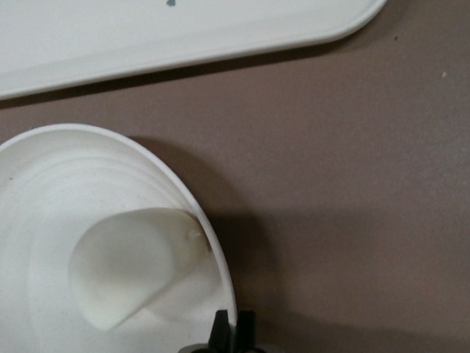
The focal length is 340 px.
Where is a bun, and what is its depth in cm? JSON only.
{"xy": [129, 267], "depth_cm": 15.6}
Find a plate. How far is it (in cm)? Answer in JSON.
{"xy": [29, 258], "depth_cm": 20.4}
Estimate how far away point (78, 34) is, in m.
0.191
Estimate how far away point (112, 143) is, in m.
0.170
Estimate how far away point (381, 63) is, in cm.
15.2
